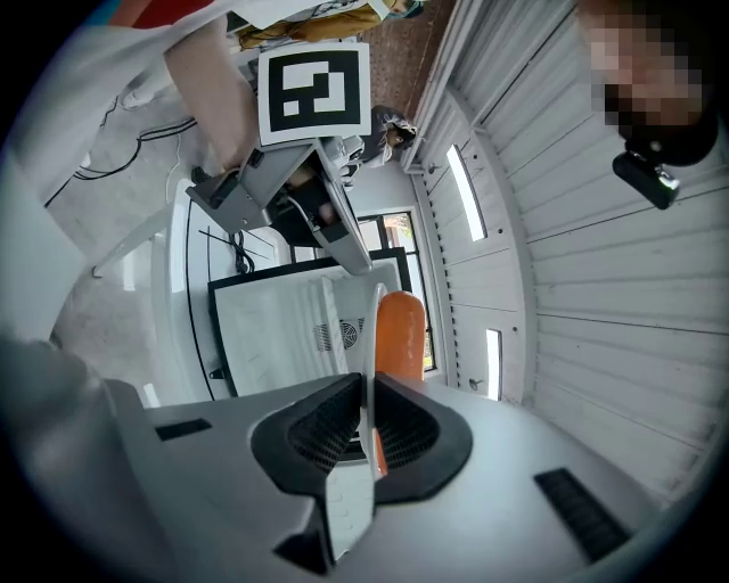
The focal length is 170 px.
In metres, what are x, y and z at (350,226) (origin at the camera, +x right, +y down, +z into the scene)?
(-0.013, -0.054, 0.141)

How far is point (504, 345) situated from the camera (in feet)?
6.057

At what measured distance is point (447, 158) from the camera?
2.271 metres

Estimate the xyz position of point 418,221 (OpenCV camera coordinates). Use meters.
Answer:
(1.107, -1.423, 3.369)

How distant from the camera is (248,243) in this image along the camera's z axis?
0.574 metres

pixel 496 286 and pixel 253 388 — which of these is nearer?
pixel 253 388

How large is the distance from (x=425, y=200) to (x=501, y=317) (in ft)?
8.755

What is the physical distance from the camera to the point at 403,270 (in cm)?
35.4

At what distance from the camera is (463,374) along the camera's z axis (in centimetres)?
296.5

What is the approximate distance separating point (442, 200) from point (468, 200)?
1.331m

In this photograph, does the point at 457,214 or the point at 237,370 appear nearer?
the point at 237,370

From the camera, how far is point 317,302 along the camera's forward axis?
1.750 feet

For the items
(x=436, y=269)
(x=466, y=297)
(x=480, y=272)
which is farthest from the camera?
(x=436, y=269)

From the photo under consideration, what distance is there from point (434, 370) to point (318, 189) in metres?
4.176

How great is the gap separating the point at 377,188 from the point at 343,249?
12.722ft

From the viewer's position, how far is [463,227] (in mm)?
2370

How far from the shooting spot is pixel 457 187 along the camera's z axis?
7.338 ft
